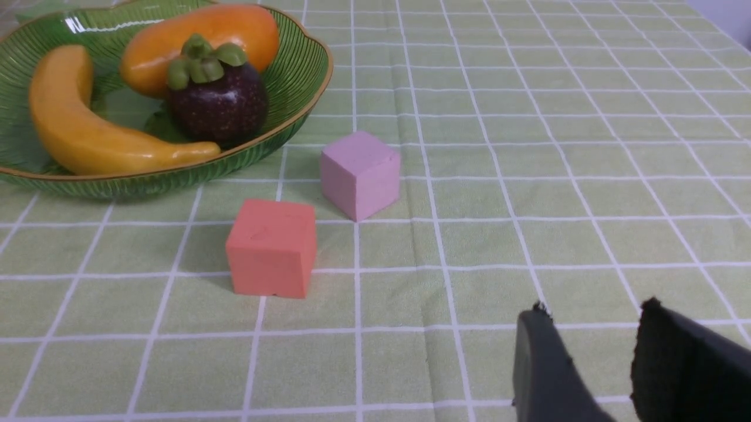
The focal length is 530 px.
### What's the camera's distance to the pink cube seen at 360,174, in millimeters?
It's 302 millimeters away.

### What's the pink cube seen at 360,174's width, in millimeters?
I'd say 55 millimeters.

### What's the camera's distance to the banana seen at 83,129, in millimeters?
About 322 millimeters from the camera.

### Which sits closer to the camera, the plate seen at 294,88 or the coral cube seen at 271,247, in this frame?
The coral cube, it seems.

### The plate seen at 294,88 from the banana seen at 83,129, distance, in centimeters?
Somewhere around 15.7 centimeters.

